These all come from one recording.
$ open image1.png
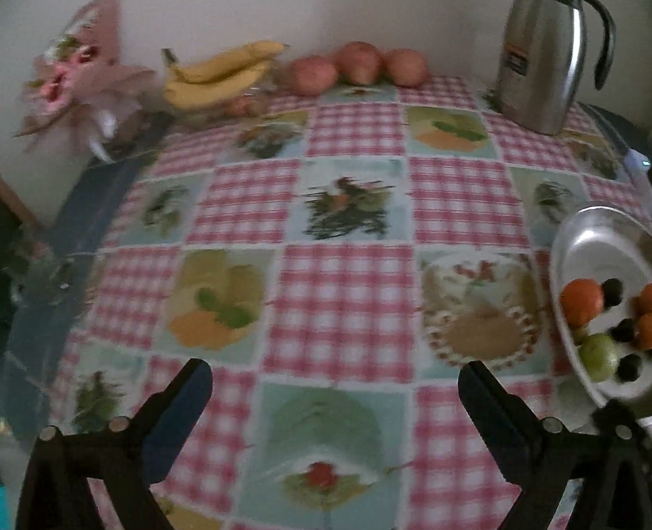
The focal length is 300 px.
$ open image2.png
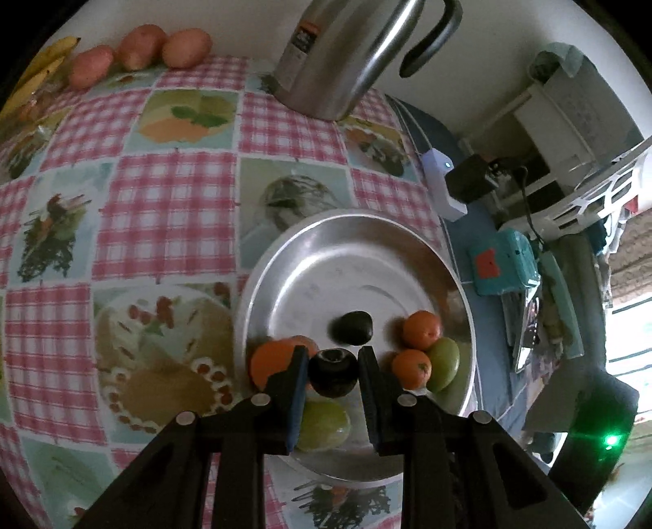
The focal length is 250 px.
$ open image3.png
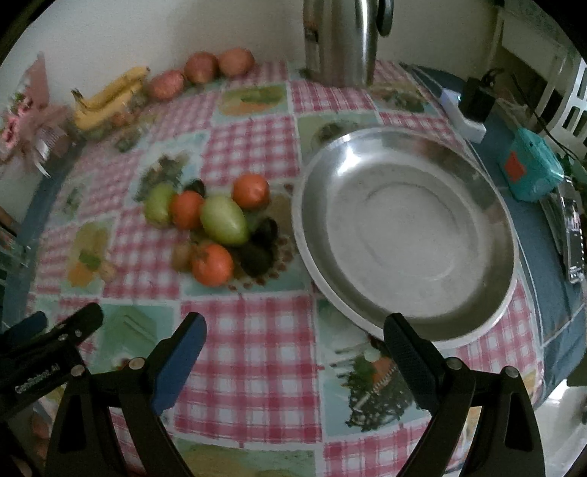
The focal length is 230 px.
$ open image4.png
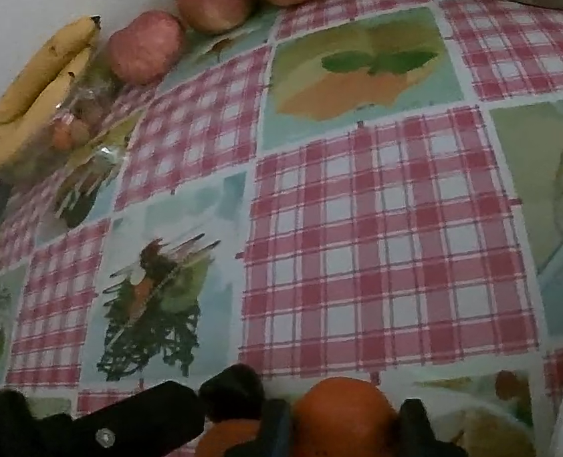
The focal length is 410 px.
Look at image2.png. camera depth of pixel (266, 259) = 159 mm
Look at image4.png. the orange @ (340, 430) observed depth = 107 mm
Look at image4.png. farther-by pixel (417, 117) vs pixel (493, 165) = 33 mm
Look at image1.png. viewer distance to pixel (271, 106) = 432 mm
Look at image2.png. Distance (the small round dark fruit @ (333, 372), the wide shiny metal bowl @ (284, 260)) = 92 mm
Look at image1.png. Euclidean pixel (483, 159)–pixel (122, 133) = 627 mm
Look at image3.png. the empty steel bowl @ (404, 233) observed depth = 207 mm
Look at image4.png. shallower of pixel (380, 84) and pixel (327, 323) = Pixel (327, 323)
